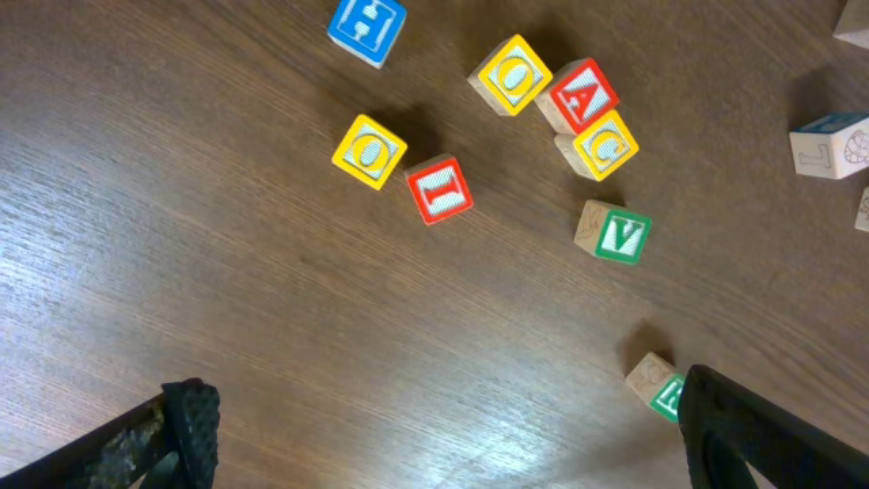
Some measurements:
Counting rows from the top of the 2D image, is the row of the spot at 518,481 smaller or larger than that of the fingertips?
The row number is larger for the spot at 518,481.

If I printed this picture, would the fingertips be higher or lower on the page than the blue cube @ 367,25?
The fingertips are lower in the picture.

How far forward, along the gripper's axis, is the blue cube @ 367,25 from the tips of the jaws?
7 inches more.

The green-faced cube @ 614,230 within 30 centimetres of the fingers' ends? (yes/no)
Yes.

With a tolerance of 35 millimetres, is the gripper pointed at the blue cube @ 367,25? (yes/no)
No.

